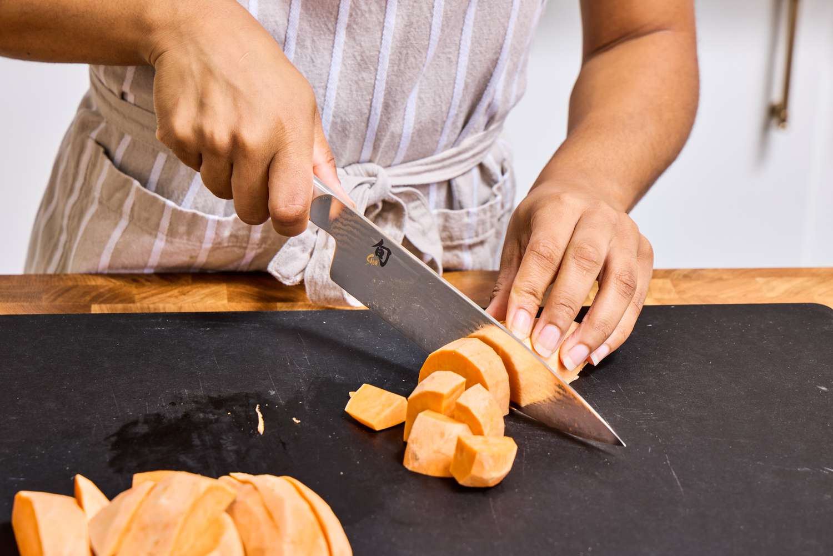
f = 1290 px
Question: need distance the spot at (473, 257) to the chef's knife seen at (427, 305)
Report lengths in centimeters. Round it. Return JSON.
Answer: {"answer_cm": 19}

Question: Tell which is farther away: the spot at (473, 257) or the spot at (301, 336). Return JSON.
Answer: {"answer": "spot at (473, 257)"}

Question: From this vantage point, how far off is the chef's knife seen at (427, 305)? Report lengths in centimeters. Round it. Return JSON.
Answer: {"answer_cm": 66}

